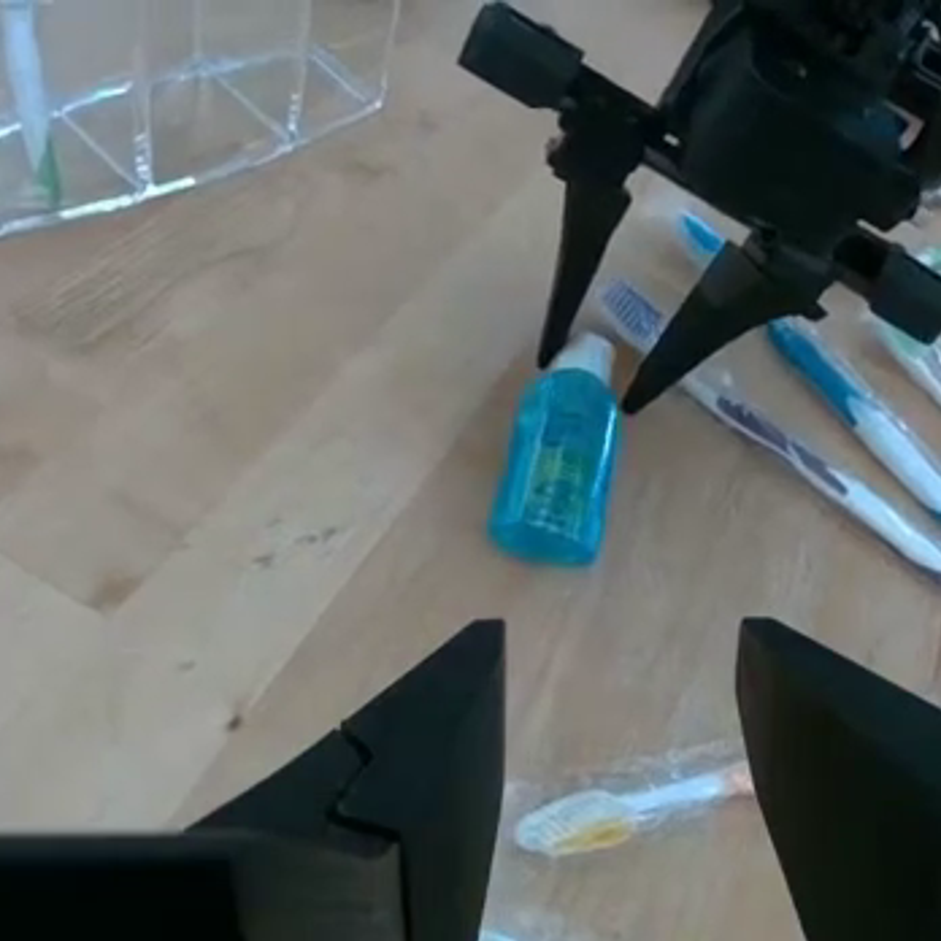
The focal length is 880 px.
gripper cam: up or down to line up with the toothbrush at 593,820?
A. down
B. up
A

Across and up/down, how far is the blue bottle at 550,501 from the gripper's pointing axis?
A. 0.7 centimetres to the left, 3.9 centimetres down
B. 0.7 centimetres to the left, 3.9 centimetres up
A

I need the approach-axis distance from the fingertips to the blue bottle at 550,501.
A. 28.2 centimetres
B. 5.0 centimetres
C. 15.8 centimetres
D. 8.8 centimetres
C

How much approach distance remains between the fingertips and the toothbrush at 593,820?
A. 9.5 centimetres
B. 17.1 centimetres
A

